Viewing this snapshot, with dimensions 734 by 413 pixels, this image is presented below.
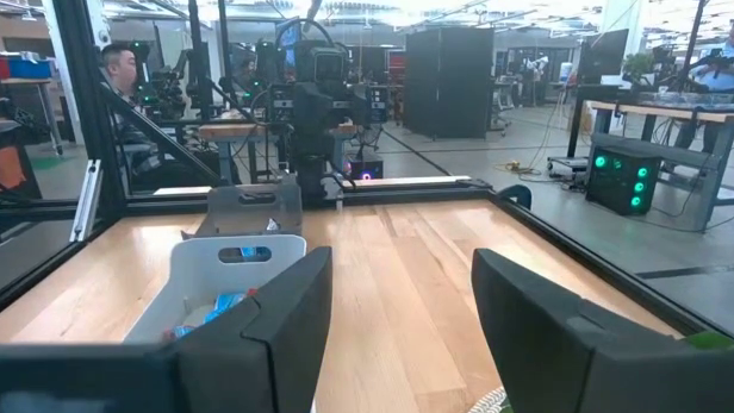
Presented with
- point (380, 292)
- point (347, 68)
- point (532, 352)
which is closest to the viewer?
point (532, 352)

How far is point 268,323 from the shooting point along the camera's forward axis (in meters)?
0.064

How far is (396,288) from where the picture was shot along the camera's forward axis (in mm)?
476

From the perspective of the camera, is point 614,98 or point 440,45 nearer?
point 614,98

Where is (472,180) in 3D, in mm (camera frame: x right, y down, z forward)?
(238, -59, 870)

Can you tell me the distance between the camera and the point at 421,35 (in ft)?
16.564

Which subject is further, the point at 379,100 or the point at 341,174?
the point at 341,174

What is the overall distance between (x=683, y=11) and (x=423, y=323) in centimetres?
489.3

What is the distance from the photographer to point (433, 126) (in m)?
5.371

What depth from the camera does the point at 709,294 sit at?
2.073 meters

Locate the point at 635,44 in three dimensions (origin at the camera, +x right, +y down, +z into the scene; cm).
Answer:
(286.4, -172.7, 403.9)

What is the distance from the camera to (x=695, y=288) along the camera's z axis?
212.8 centimetres

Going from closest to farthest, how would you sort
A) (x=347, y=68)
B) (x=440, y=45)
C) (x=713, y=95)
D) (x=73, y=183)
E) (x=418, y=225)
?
(x=347, y=68), (x=418, y=225), (x=713, y=95), (x=73, y=183), (x=440, y=45)

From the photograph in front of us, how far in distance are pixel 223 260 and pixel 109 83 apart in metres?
0.457

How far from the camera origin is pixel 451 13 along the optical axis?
490.3 cm

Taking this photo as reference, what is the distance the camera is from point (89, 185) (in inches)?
26.07

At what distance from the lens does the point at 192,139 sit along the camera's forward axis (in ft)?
6.756

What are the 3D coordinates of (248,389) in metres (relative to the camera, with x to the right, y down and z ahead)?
(-0.015, 0.023, 0.049)

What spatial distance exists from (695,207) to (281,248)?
394.2 centimetres

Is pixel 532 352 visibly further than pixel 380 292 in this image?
No

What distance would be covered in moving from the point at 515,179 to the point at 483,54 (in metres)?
2.041

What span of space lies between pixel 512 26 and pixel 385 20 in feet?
5.475

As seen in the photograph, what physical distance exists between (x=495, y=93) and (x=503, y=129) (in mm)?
511
